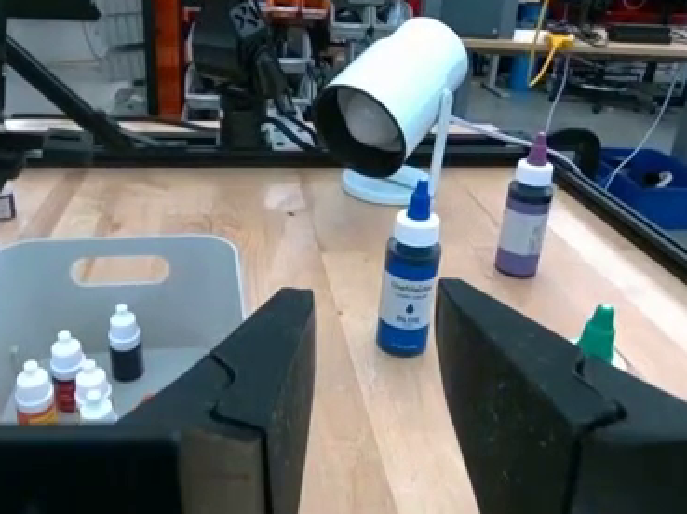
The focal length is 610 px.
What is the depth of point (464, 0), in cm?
202.5
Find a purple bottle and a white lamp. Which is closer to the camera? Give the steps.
Purple bottle: at (531, 192), depth ≈ 44.9 cm
White lamp: at (382, 103), depth ≈ 51.2 cm
Comparison: 44.9 < 51.2
Answer: purple bottle
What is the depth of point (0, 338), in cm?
32.3
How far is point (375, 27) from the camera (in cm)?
200.4
